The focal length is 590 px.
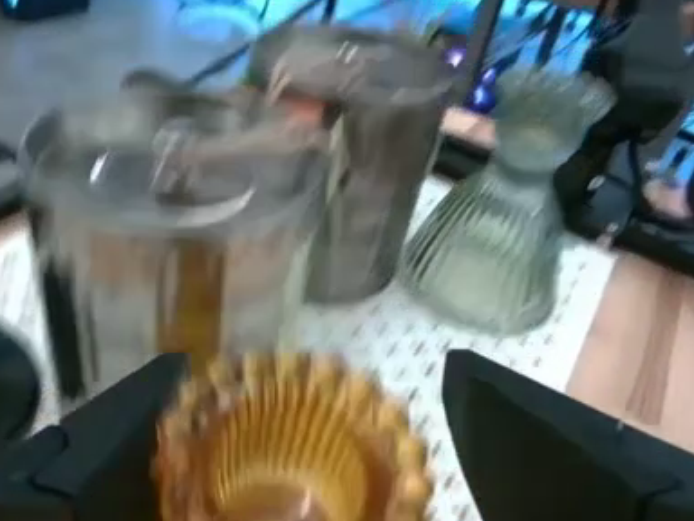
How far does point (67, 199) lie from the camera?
0.12 metres

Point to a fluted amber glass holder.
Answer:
(291, 464)

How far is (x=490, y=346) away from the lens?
0.25m

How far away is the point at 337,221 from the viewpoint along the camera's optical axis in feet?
0.73

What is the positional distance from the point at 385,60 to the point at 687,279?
1.589 feet

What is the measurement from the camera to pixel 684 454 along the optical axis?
7.2 centimetres

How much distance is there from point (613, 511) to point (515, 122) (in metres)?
0.18

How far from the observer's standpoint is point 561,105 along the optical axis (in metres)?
0.22

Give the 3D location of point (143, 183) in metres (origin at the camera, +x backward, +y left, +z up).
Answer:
(-0.137, 0.049, 0.019)

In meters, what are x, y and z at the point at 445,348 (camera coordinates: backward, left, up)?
(-0.244, -0.039, -0.036)

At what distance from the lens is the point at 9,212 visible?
449 millimetres

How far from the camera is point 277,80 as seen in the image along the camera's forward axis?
19.2 centimetres

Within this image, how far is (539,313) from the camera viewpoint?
0.859 ft

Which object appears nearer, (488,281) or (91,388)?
(91,388)

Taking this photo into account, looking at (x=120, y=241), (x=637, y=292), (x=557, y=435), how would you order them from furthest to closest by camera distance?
(x=637, y=292) → (x=120, y=241) → (x=557, y=435)

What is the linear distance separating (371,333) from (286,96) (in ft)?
0.34

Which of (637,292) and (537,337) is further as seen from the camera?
(637,292)

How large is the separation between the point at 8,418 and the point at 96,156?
0.09 metres
